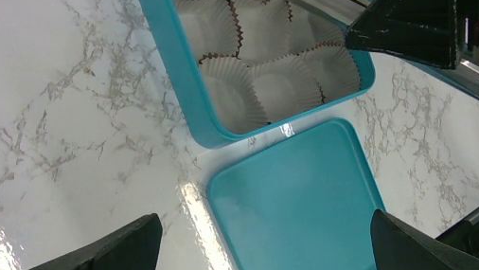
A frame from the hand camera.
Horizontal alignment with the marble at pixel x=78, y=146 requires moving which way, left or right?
Easy: left.
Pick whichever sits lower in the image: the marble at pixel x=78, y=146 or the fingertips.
In the image, the fingertips appear lower than the marble at pixel x=78, y=146.
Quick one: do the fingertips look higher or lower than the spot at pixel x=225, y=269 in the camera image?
In the camera image, the fingertips appear higher than the spot at pixel x=225, y=269.
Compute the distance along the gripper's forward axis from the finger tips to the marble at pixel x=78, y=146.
About 12.1 centimetres.
